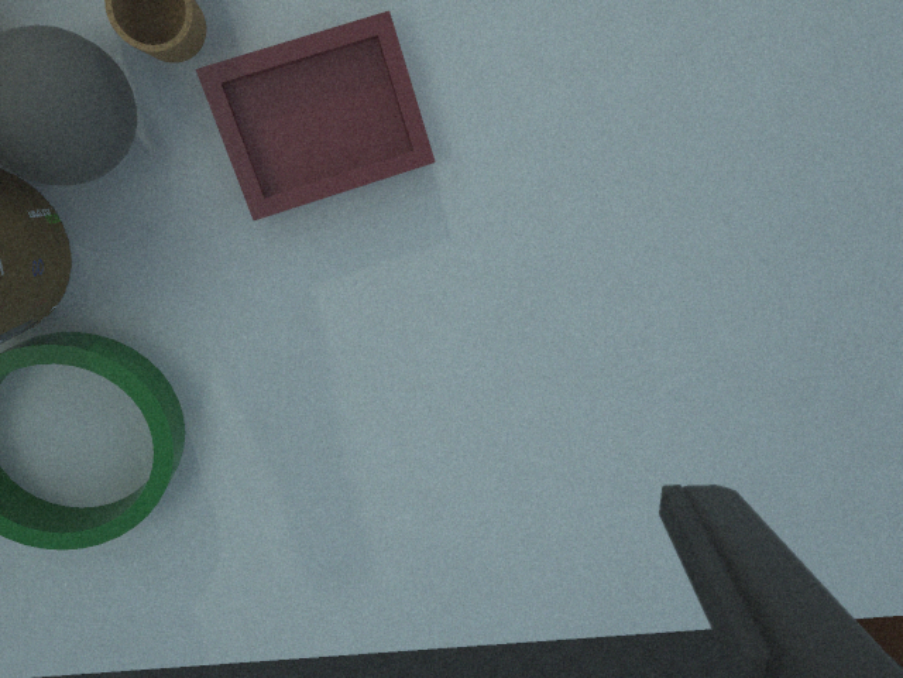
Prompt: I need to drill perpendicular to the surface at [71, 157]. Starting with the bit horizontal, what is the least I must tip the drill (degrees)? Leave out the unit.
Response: 41

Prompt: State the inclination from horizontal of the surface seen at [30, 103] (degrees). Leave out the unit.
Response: 8

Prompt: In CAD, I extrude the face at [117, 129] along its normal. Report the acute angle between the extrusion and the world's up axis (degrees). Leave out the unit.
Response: 68

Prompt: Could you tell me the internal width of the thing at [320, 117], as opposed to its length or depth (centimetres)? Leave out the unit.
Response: 4.8

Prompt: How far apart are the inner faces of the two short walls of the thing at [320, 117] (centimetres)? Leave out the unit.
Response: 6.6

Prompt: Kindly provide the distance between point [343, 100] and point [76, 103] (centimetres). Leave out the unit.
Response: 10.2

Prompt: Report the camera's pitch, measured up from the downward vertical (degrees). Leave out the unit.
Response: 16

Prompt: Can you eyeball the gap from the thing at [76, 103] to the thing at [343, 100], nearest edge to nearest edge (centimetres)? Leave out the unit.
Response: 2.5

